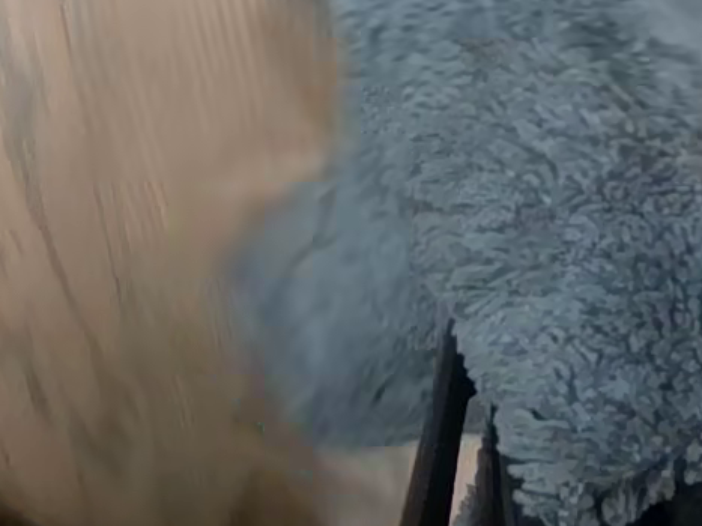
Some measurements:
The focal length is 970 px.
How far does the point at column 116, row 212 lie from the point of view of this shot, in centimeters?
It's about 48.5cm away.
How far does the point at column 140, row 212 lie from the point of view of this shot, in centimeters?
It's about 48.4cm away.
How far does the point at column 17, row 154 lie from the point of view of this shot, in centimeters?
It's about 48.2cm away.
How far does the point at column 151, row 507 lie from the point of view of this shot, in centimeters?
It's about 54.1cm away.
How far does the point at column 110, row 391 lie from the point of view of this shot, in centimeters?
It's about 52.0cm away.
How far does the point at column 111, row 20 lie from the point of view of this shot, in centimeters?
It's about 45.4cm away.
